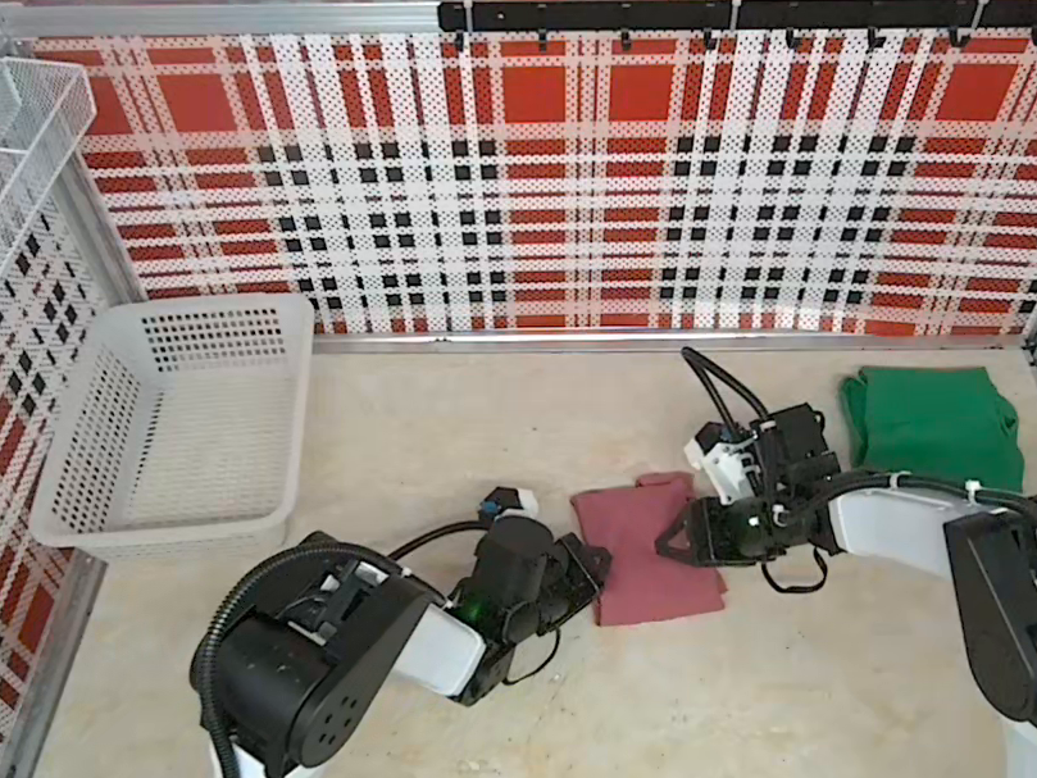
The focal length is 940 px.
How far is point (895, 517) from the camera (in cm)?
68.6
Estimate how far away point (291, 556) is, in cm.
56.7
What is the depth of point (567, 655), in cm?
95.6
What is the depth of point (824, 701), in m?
0.930
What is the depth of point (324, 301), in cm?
125.5
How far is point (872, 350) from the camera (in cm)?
126.3
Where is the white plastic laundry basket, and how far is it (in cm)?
(178, 426), 115.0 cm
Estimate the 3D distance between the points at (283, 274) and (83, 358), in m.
0.257
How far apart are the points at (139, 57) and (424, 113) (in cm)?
29.4
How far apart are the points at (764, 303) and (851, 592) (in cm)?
43.9
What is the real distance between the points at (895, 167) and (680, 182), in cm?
24.9
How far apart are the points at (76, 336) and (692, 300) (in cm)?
76.8
